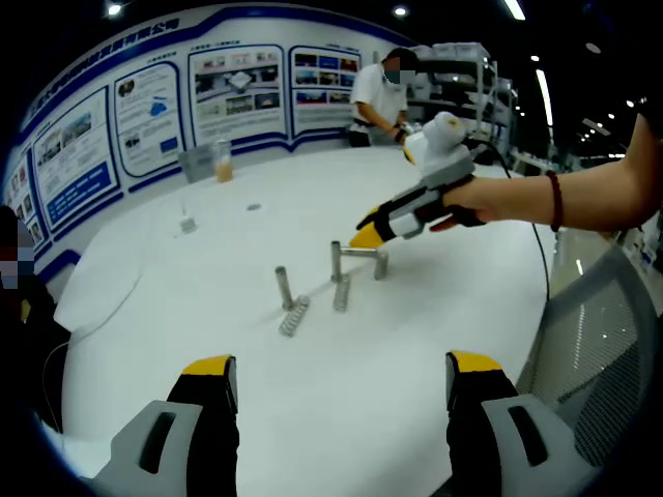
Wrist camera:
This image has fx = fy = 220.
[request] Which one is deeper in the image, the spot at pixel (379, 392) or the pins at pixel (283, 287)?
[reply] pins at pixel (283, 287)
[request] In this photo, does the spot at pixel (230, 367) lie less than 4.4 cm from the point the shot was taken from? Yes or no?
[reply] No.
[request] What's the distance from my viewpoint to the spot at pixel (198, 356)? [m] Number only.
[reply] 0.190
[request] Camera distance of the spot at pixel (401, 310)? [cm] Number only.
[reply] 24.7
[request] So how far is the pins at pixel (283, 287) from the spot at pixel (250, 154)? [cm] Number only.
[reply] 218.2
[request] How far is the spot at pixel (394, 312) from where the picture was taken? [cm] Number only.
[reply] 24.5
